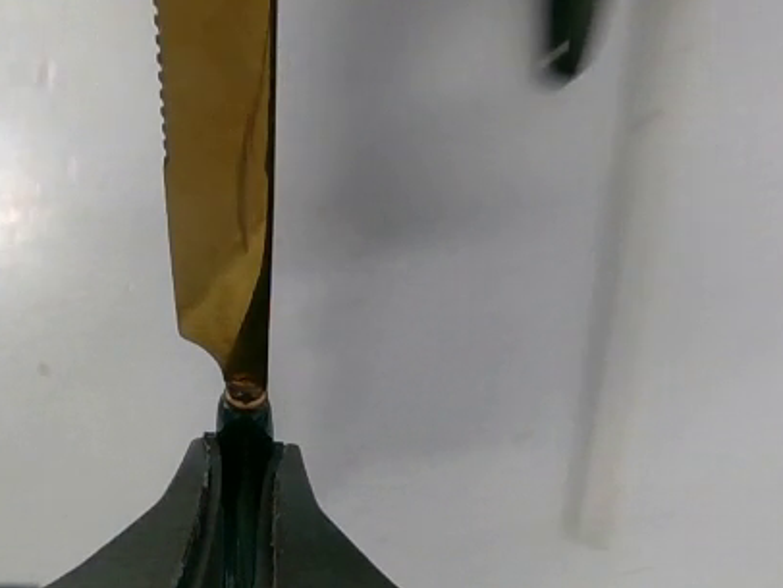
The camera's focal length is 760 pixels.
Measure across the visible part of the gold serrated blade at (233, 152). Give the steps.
Physical size ≈ 1.4 cm
Endpoints: (166, 152), (272, 152)
Apparent size = 272 - 166 = 106 px
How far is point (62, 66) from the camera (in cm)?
16.3
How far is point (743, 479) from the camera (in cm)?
25.7
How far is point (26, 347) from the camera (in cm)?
19.7
